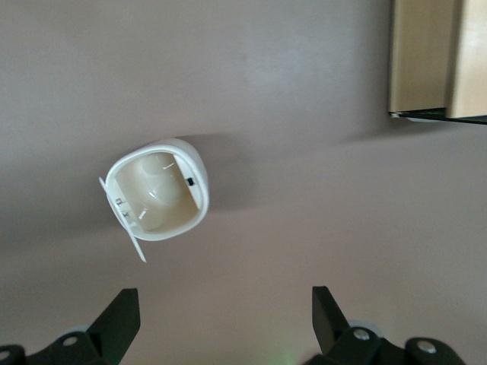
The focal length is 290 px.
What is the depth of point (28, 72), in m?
0.47
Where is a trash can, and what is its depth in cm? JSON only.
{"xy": [157, 198], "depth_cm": 52.2}
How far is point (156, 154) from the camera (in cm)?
50.3
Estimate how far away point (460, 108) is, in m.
0.39
